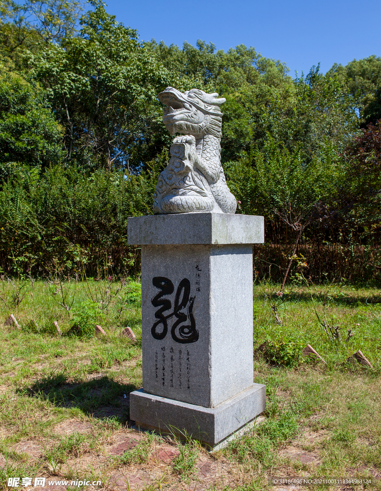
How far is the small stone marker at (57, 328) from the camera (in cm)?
518.8
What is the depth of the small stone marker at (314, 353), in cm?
406.6
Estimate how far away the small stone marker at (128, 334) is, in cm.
495.7
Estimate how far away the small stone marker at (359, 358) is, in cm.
384.0
